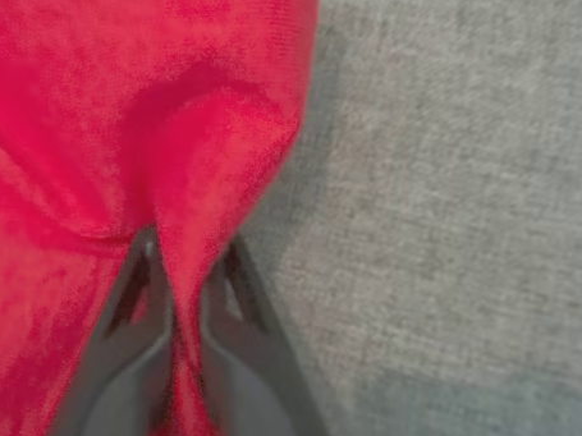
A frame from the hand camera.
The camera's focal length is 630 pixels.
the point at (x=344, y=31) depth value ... 12 centimeters
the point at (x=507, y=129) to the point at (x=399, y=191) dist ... 2 centimeters
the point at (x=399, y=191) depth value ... 11 centimeters
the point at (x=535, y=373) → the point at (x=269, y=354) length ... 5 centimeters
